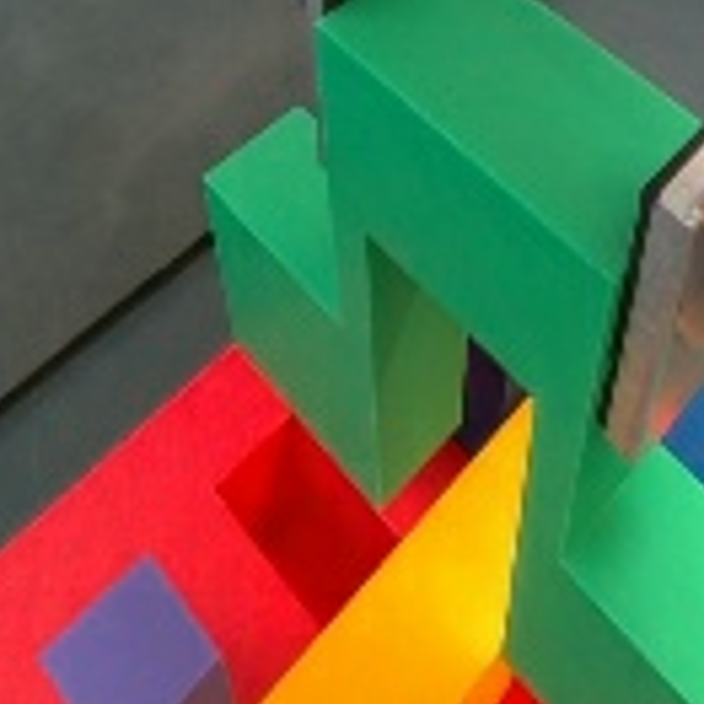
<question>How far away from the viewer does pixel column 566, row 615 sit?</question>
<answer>Approx. 16.1 cm</answer>
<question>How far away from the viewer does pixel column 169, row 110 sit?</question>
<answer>Approx. 39.8 cm</answer>
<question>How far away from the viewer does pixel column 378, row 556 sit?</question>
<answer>Approx. 29.1 cm</answer>
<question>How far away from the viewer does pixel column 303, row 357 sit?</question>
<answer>Approx. 21.1 cm</answer>
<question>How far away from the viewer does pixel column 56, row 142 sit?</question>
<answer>Approx. 37.5 cm</answer>
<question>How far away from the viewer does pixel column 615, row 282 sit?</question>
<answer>Approx. 11.2 cm</answer>
